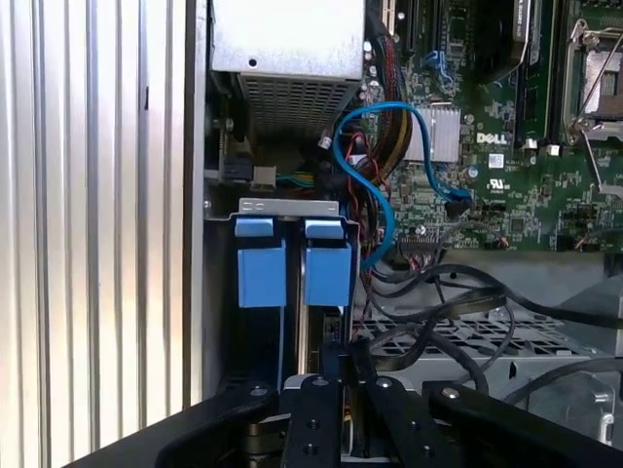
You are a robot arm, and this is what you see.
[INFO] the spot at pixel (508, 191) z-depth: 321mm.
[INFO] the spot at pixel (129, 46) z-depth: 302mm.
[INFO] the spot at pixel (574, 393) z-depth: 208mm.
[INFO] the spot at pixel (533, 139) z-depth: 296mm.
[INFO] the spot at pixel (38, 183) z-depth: 297mm.
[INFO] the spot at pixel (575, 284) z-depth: 346mm.
